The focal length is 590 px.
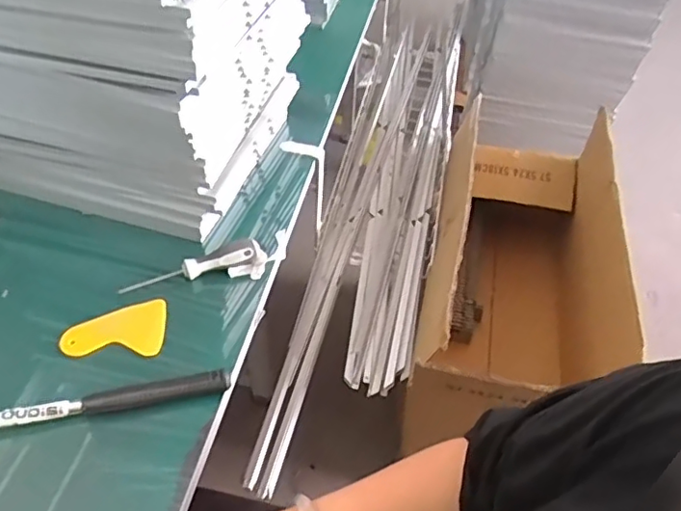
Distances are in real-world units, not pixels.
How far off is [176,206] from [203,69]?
0.158 metres

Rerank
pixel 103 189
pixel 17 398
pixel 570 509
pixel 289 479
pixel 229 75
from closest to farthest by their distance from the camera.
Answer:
1. pixel 570 509
2. pixel 229 75
3. pixel 103 189
4. pixel 17 398
5. pixel 289 479

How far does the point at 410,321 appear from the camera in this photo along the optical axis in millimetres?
889

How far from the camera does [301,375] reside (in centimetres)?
80.6

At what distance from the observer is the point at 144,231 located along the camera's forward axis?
0.730 m

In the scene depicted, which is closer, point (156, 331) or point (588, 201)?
point (156, 331)

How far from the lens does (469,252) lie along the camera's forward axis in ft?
3.822

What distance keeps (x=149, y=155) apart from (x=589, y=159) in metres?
0.742

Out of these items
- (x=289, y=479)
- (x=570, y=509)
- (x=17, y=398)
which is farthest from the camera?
(x=289, y=479)

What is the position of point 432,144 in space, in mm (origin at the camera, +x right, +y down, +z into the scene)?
(183, -220, 1160)

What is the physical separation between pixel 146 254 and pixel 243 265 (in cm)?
16.1

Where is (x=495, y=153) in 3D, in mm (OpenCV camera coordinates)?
(299, -196, 1127)

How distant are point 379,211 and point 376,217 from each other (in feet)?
0.057

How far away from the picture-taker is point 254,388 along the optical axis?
1.323 m

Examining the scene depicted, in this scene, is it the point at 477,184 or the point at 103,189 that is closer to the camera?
the point at 103,189

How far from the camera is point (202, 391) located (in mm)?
565

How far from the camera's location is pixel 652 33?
1276 millimetres

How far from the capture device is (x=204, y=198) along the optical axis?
2.171 ft

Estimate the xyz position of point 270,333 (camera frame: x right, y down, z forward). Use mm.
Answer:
(-145, 160, 1214)

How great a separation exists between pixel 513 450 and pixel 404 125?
0.942 metres

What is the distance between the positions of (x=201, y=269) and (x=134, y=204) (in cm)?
12.7

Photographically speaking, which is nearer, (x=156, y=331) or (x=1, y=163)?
(x=156, y=331)

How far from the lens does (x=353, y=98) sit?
6.682ft
